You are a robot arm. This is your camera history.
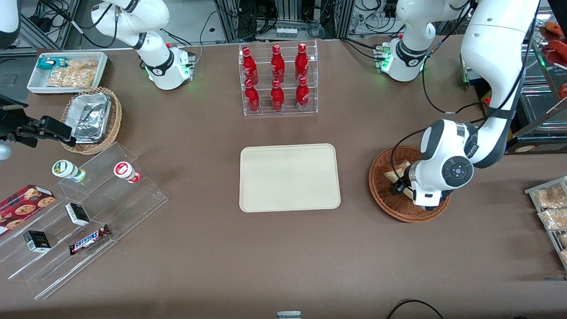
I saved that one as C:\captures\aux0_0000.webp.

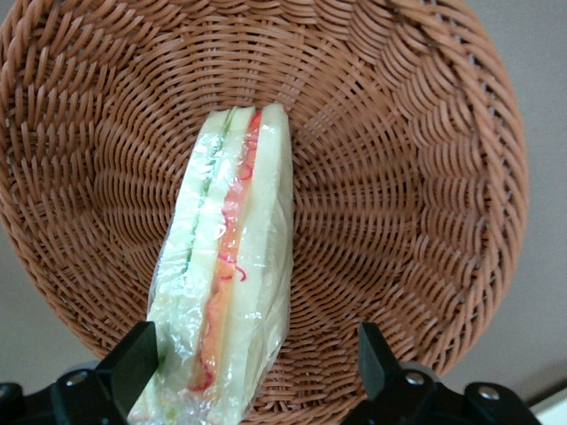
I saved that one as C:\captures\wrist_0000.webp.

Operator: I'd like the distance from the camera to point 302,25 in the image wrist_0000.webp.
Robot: About 0.181 m
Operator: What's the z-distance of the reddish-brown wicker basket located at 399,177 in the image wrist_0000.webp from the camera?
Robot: About 0.198 m
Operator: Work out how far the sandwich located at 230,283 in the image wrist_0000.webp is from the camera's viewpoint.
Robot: About 0.144 m
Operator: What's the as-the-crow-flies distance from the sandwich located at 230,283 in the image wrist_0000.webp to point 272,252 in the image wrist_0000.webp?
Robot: About 0.022 m
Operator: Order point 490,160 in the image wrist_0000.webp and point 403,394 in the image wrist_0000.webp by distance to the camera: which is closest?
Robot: Point 403,394 in the image wrist_0000.webp
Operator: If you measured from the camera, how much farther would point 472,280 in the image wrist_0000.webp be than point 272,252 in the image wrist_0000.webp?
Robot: About 0.024 m
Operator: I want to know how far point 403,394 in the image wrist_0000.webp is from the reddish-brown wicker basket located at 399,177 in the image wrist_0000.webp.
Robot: About 0.129 m
